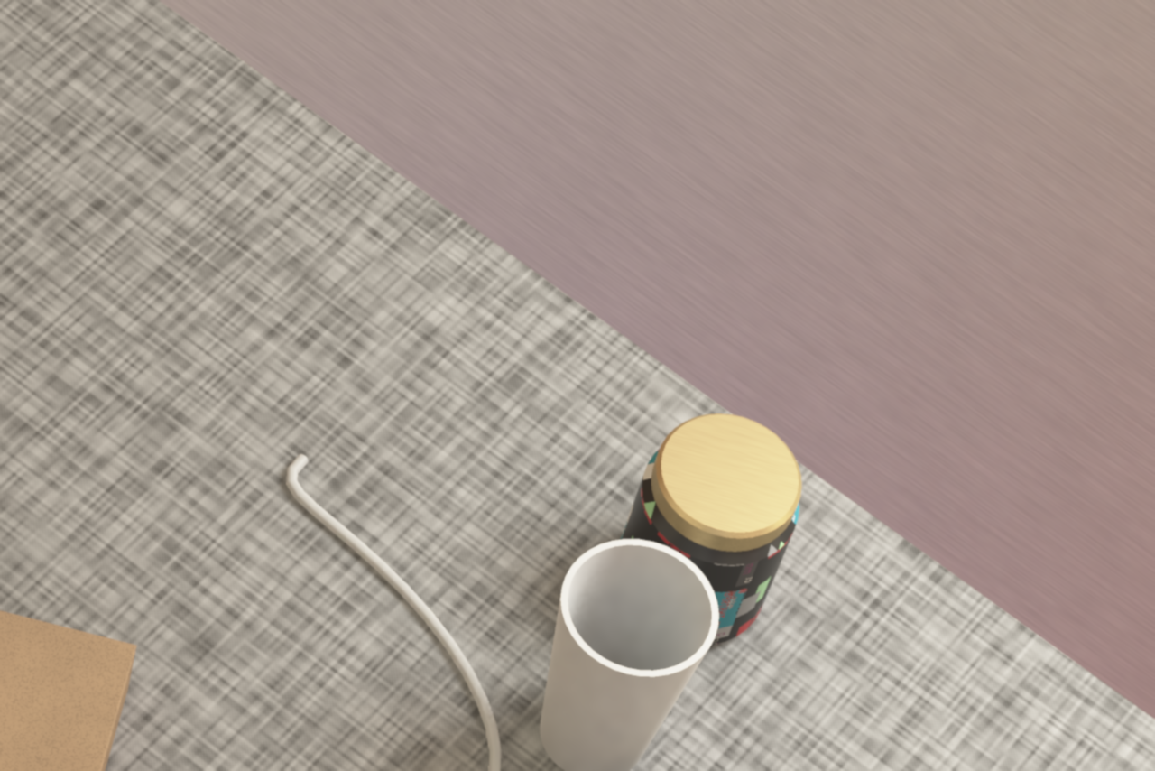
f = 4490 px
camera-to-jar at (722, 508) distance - 2.0 m
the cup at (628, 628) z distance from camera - 2.0 m
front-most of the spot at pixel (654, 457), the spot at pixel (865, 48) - The spot at pixel (654, 457)
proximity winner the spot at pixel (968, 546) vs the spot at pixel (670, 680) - The spot at pixel (670, 680)
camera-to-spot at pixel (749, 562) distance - 2.0 m
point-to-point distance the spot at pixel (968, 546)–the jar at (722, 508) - 1.2 m
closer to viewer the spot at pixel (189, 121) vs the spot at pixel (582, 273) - The spot at pixel (189, 121)
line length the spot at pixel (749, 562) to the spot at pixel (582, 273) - 1.3 m
